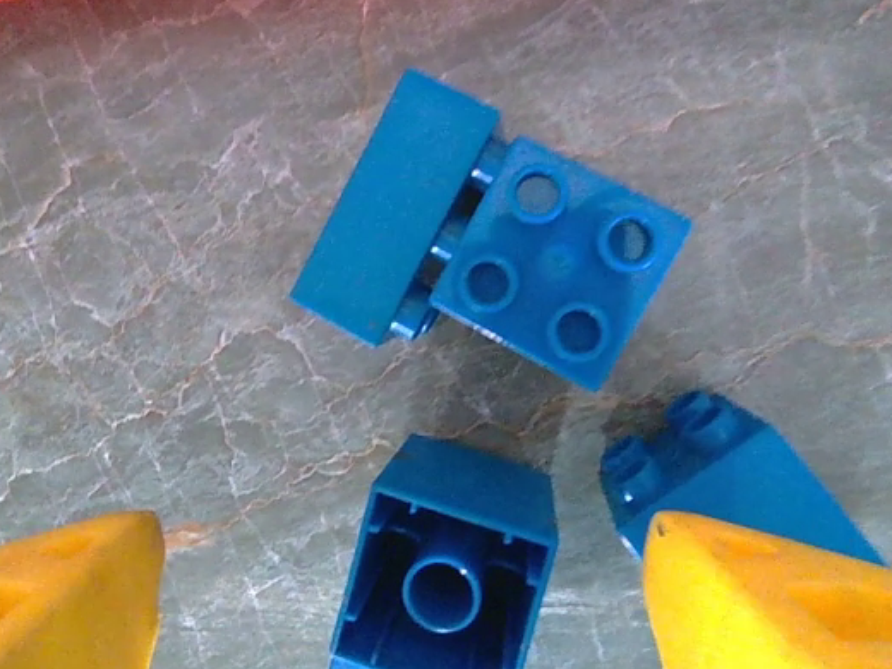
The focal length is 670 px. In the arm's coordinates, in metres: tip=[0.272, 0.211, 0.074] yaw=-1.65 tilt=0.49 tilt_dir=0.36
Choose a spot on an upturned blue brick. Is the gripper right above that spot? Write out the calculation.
Upturned blue brick: pixel (446, 565)
Where the gripper would land: (440, 486)
Gap right in the picture ~ 0.000 m
Gap up in the picture ~ -0.016 m
Picture right, in the arm's axes = (cos(yaw), sin(yaw)) = (cos(-1.65), sin(-1.65)) = (-0.079, -0.997)
Picture up, in the arm's axes = (-sin(yaw), cos(yaw)) = (0.997, -0.079)
Move = gap right * picture right + gap up * picture up = 0.000 * (-0.079, -0.997) + (-0.016) * (0.997, -0.079) = (-0.016, 0.001) m
Target = tip + move = (0.272, 0.211) + (-0.016, 0.001) = (0.256, 0.212) m
Distance to move = sqrt((-0.016)**2 + 0.001**2) = 0.016 m
Lined up (within 0.02 m)? 0.016 < 0.02, so yes
